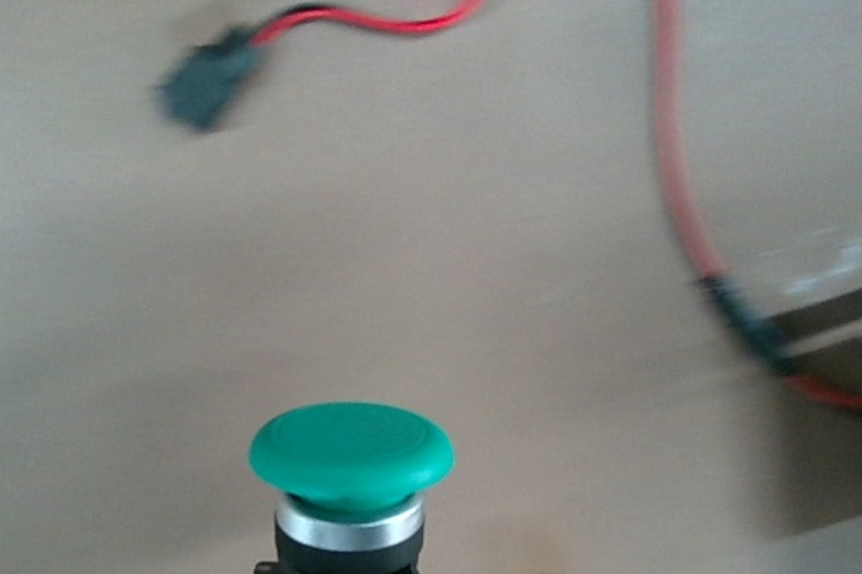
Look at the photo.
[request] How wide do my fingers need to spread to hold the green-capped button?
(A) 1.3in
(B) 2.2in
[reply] (A) 1.3in
